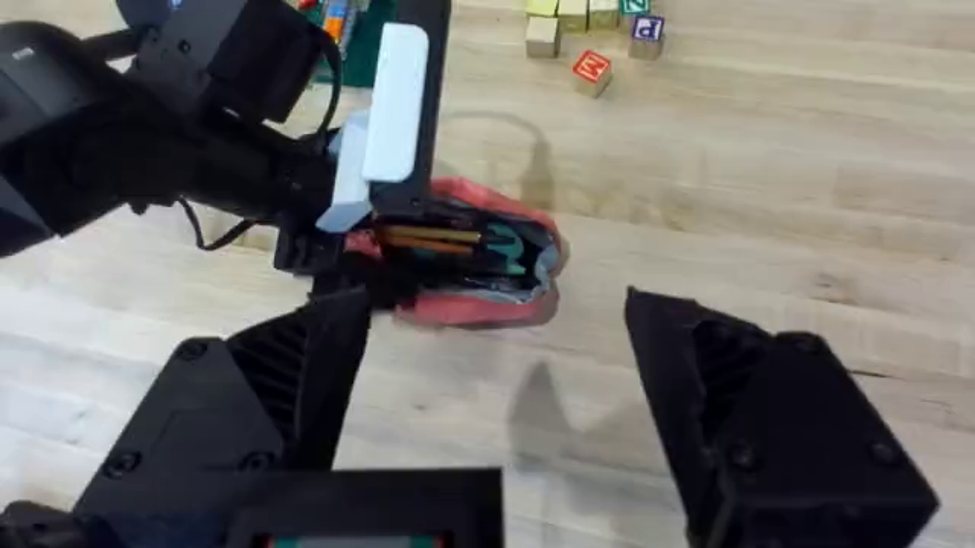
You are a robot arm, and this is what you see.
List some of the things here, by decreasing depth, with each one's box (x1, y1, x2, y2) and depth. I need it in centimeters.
1. dark green tray: [306, 0, 395, 88]; 62.6 cm
2. wooden letter block: [526, 17, 561, 58]; 57.4 cm
3. wooden letter block: [629, 15, 664, 59]; 55.8 cm
4. wooden letter block: [573, 50, 612, 97]; 55.4 cm

